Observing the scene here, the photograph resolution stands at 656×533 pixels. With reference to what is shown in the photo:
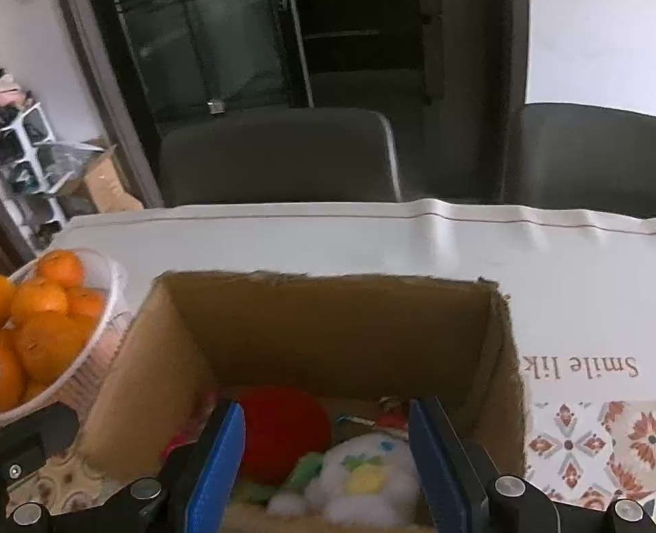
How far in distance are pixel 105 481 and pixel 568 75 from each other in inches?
57.92

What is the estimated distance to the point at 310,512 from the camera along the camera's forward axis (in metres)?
0.248

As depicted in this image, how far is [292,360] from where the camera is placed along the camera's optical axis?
32.4cm

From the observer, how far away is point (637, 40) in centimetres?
90.6

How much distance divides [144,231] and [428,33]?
123.4cm

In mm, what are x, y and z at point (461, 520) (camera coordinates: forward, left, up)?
(71, -28, -51)

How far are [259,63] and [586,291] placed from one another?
52.24 inches

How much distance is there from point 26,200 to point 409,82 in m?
2.473

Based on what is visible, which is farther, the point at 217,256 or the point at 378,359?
the point at 217,256

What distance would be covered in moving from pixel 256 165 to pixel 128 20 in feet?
4.051

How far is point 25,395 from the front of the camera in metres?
0.324

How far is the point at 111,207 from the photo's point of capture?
163.4cm

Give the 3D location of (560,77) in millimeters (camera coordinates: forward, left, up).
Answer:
(1079, -726, 609)

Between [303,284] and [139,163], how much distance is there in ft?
5.511

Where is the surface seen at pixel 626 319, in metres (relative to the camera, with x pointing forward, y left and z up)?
(0.373, -0.328, -0.051)

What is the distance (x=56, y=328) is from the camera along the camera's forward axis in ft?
1.082

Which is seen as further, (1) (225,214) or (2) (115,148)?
(2) (115,148)

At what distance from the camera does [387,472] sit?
239 mm

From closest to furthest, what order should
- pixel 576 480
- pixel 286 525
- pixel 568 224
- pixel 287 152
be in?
pixel 286 525 → pixel 576 480 → pixel 568 224 → pixel 287 152

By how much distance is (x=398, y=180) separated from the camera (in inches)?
22.55

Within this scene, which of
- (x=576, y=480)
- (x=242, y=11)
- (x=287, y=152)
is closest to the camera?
(x=576, y=480)

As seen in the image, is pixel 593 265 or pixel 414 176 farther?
pixel 414 176

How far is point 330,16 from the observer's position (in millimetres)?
2716
